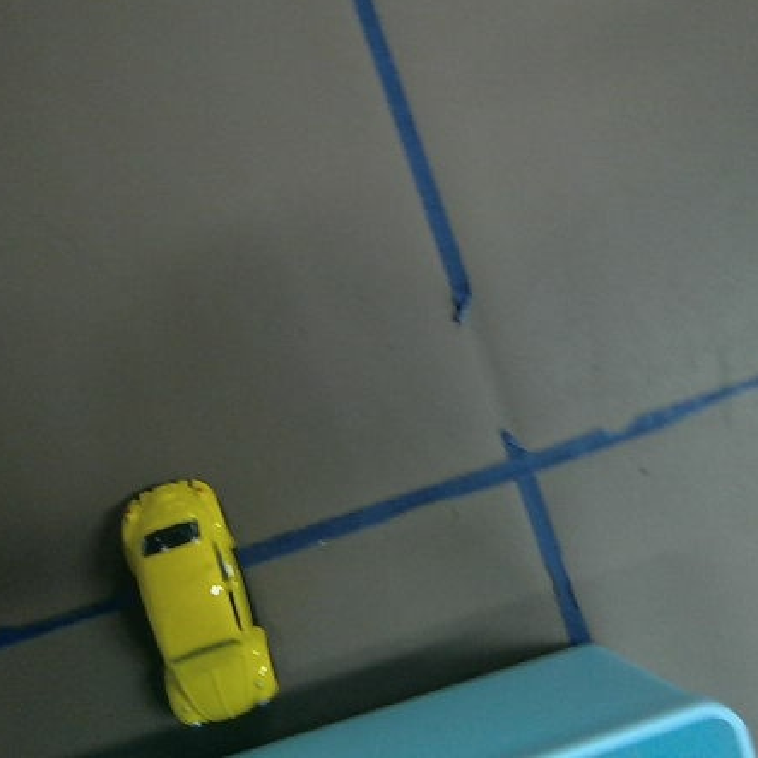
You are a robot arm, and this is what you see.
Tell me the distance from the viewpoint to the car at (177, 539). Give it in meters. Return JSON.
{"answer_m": 0.343}
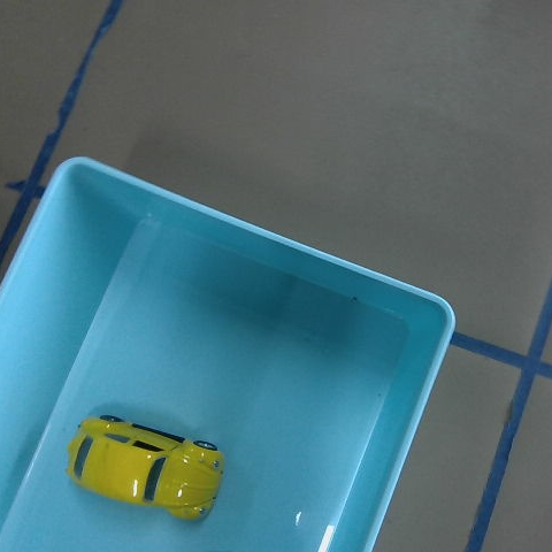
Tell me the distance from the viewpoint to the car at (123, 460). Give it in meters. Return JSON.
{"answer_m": 0.342}
